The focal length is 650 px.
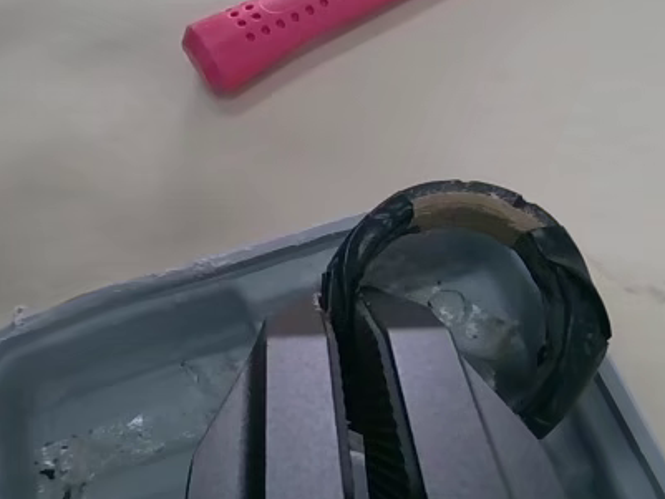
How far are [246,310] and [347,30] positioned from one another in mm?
98

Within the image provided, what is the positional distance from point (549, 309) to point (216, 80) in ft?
0.378

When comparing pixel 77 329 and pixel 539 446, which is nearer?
pixel 539 446

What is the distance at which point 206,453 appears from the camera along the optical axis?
6.6 cm

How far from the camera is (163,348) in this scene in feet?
0.452

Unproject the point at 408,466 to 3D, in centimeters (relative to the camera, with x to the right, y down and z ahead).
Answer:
(0.7, 2.1, 6.4)

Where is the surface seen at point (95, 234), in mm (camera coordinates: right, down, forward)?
(-62, -4, 165)

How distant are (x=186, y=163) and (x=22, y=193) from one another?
0.157ft

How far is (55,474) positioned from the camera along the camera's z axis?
0.128 metres

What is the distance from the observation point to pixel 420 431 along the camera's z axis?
0.066 meters

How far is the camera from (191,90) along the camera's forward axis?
19.0cm

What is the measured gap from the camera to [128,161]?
7.02 inches

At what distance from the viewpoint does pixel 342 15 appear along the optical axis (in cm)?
18.7

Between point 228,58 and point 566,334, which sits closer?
point 566,334

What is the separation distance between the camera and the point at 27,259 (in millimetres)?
163

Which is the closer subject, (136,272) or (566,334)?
(566,334)

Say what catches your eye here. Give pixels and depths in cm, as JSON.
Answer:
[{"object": "black tape roll", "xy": [563, 304], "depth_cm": 10.1}]

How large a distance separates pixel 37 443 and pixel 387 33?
145 mm
